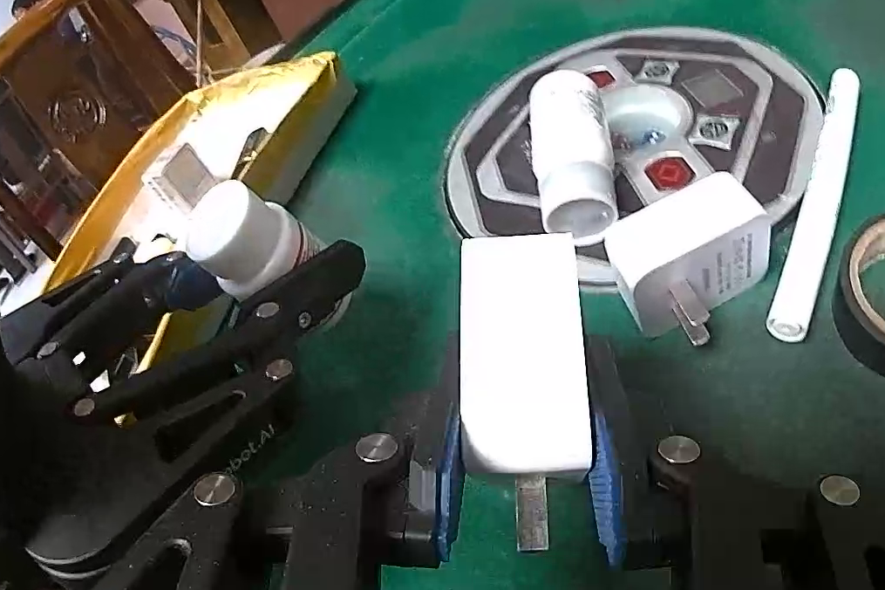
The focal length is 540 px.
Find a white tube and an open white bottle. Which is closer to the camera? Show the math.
White tube: pixel (818, 208), depth: about 17.3 cm
Open white bottle: pixel (569, 155), depth: about 20.7 cm
Comparison: 17.3 < 20.7
Answer: white tube
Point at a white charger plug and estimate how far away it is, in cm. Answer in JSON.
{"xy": [690, 250], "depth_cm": 15.1}
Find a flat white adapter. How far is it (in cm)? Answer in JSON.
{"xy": [521, 346], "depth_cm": 10.5}
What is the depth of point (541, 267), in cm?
11.5
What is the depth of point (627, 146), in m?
0.246
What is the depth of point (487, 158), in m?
0.274
